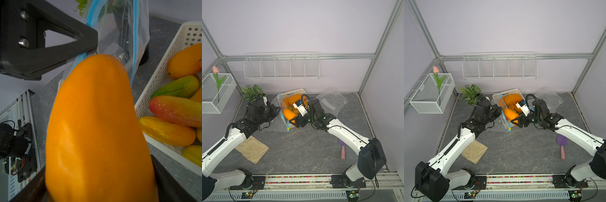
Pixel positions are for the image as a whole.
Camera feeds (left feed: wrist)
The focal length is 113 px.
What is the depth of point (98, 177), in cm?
5.3
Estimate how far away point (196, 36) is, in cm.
32.0
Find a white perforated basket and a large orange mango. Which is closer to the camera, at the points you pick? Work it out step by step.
White perforated basket: at (166, 61), depth ≈ 31.5 cm
Large orange mango: at (97, 122), depth ≈ 6.0 cm
Comparison: 6.0 < 31.5
Answer: large orange mango
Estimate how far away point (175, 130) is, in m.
0.233
